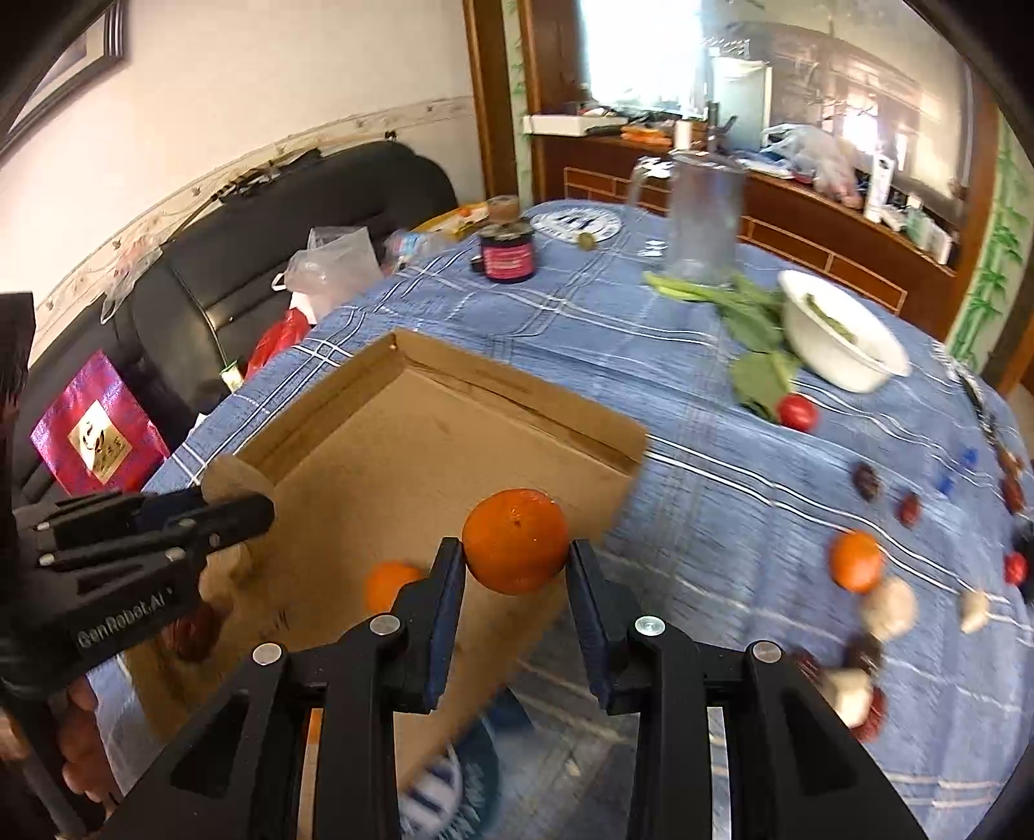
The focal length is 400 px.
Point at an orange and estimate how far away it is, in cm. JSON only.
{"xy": [516, 540], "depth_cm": 10.6}
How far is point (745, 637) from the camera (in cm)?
15.6
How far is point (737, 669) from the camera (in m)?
0.060
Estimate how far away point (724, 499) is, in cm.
20.7
